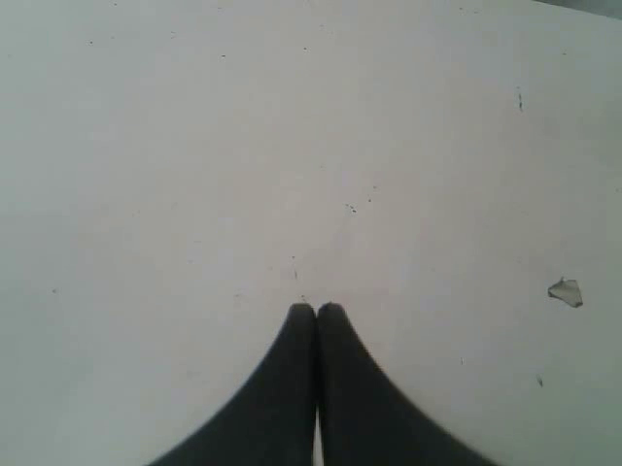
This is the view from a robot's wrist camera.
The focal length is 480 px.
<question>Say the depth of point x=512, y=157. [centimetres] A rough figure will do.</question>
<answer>38 cm</answer>
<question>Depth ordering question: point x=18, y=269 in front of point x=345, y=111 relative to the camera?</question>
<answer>yep</answer>
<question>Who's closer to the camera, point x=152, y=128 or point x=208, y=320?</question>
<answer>point x=208, y=320</answer>
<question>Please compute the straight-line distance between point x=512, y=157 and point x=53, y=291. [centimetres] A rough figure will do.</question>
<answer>33 cm</answer>
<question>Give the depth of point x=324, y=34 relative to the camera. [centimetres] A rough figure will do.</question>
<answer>49 cm</answer>
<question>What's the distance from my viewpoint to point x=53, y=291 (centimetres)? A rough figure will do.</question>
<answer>25 cm</answer>
